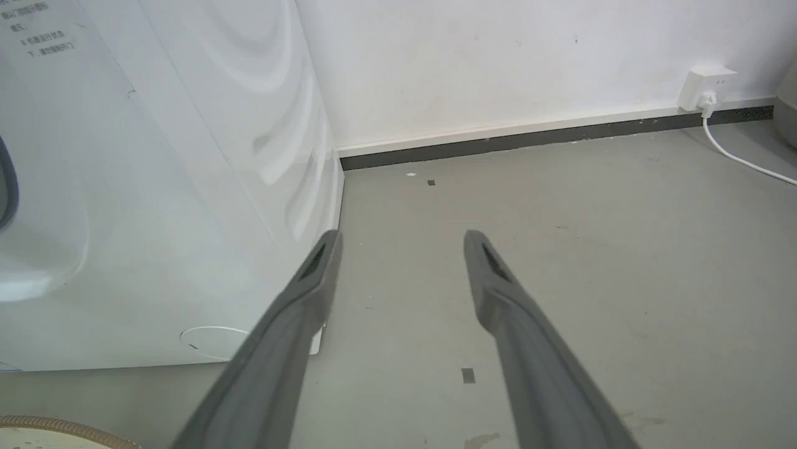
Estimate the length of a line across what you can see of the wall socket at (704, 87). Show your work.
Physical size ≈ 9.9 cm
Endpoints: (686, 80), (725, 97)
Size in the image = √((725 − 686)² + (97 − 80)²) = 43 px
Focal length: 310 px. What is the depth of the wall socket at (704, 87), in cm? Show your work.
Depth = focal length × physical size / size in the image = 310 × 9.9 / 43 = 71.4 cm
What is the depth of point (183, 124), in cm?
22.2
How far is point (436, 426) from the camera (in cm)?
39.2
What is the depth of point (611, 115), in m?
0.731
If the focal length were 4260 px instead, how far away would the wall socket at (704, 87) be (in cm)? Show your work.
Depth = focal length × physical size / size in the image = 4260 × 9.9 / 43 = 980.8 cm
